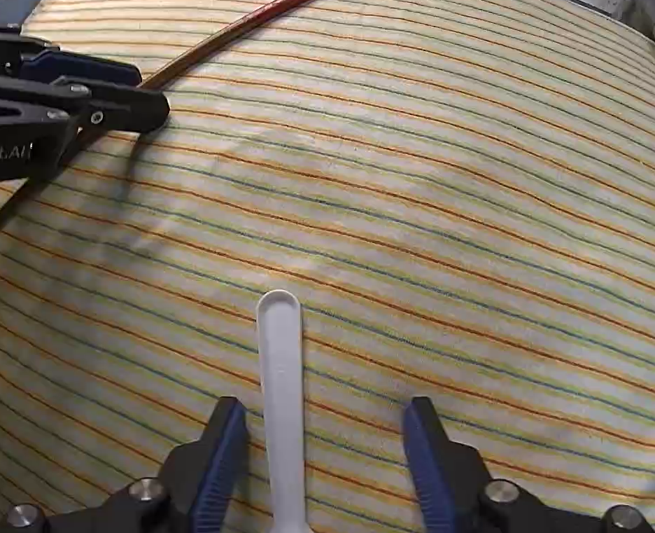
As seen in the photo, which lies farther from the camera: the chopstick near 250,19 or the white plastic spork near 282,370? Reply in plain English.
I think the chopstick.
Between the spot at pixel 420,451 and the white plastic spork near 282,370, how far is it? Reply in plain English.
It comes to 4.7cm.
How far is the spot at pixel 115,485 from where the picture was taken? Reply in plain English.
11.7cm, roughly.
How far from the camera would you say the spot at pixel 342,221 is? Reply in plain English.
Its depth is about 14.1cm.
